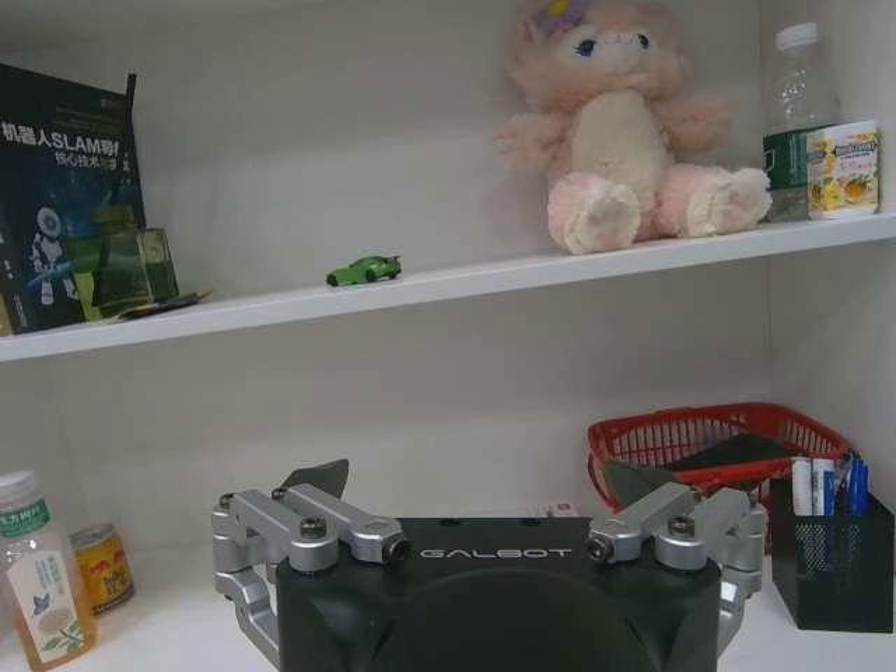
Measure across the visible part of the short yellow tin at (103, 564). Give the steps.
True size ≈ 9.8 cm
Edges: (92, 527), (116, 605)
Apparent size = √((116 - 92)² + (605 - 527)²) = 82 px
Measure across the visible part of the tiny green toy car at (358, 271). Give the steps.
True size ≈ 7.8 cm
Edges: (327, 276), (400, 265)
Apparent size = √((400 - 327)² + (276 - 265)²) = 74 px
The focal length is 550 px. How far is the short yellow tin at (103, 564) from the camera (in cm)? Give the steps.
Distance = focal length · true size / apparent size = 550 · 9.8 / 82 = 65.7 cm
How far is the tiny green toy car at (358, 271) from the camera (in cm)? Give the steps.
Distance = focal length · true size / apparent size = 550 · 7.8 / 74 = 58.0 cm
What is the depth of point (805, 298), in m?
0.62
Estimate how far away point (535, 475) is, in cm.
75.0
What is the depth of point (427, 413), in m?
0.74
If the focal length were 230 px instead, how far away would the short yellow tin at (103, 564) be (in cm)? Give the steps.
Distance = focal length · true size / apparent size = 230 · 9.8 / 82 = 27.5 cm
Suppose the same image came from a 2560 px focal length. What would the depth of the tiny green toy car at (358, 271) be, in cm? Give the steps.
Distance = focal length · true size / apparent size = 2560 · 7.8 / 74 = 269.8 cm
